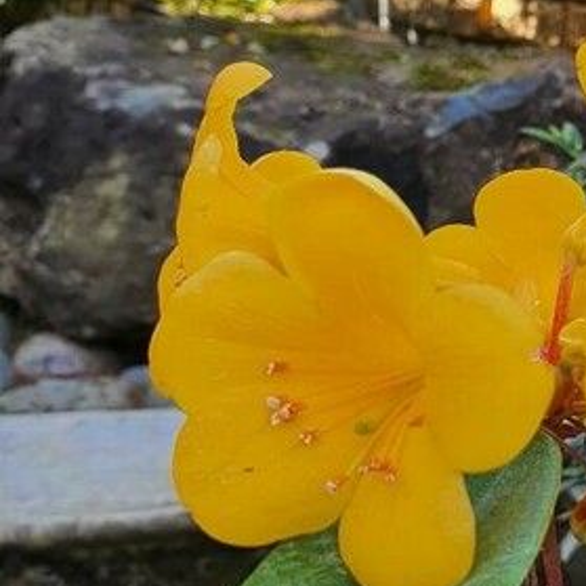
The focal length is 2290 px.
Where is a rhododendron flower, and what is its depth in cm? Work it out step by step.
Pixel: (345, 385)
Edge pixels: (265, 200), (454, 582)
Size in pixels = sqrt((454 - 265)^2 + (582 - 200)^2) = 426 px
Physical size ≈ 7.2 cm
Depth = focal length * physical size / size in pixels = 2290 * 7.2 / 426 = 38.7 cm
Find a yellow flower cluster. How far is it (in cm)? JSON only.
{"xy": [574, 328], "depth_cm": 39.1}
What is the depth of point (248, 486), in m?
0.39
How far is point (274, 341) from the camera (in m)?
0.39
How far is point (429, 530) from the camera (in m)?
0.38
